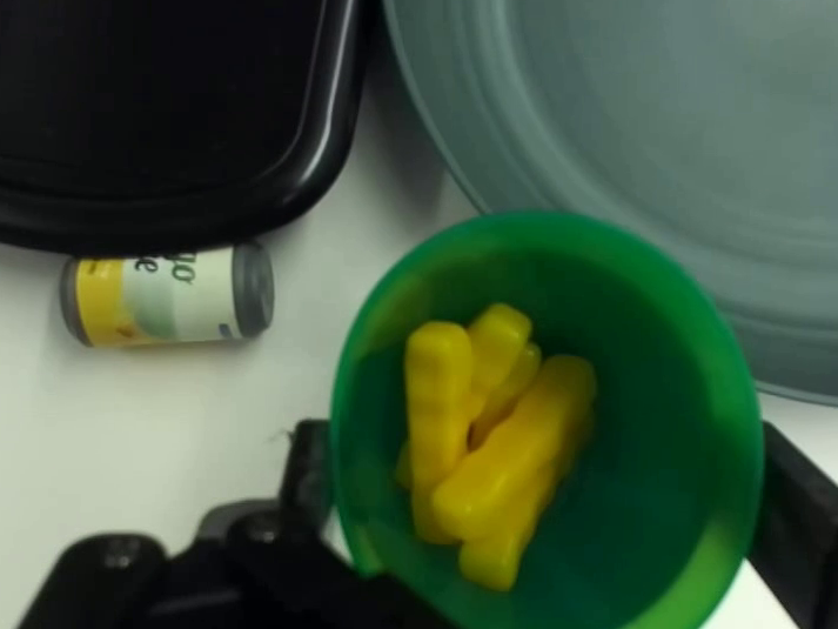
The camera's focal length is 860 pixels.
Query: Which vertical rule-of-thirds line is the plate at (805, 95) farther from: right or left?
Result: Left
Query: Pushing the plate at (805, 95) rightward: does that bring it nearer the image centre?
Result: No
